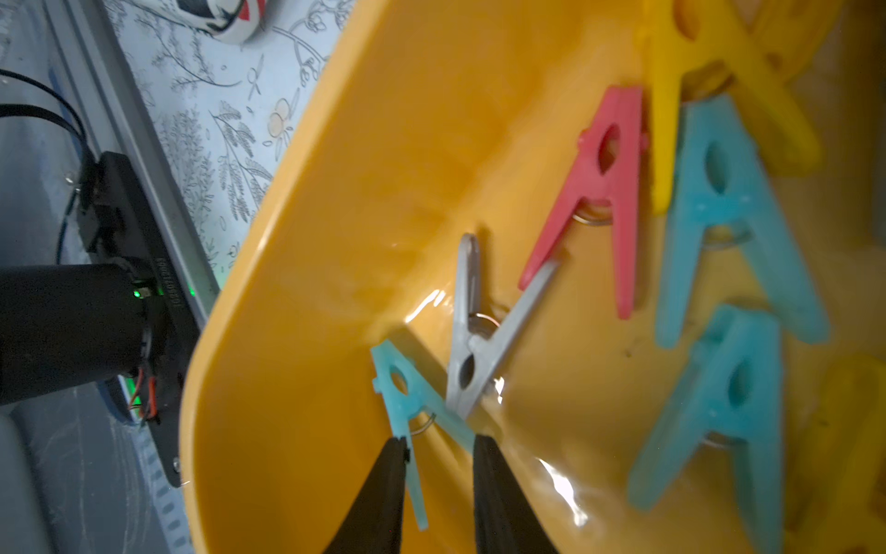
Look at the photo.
### For a viewer looking at a mirror reflection of this photo, which item sits on the right-hand side, the teal clothespin seen at <727, 393> or the grey clothespin seen at <478, 352>?
The grey clothespin.

### In a list sorted by increasing x-coordinate, would an object exactly at the image centre come before or after the red clothespin seen at <601, 187>?
Before.

### Which direction, right or left, in the image should the grey clothespin seen at <478, 352> be carried to place it onto the teal clothespin seen at <727, 393>?
Right.

### After the wrist spins the camera 180 degrees about its viewing axis, where does the red clothespin seen at <601, 187> appear, left or right?
Left.

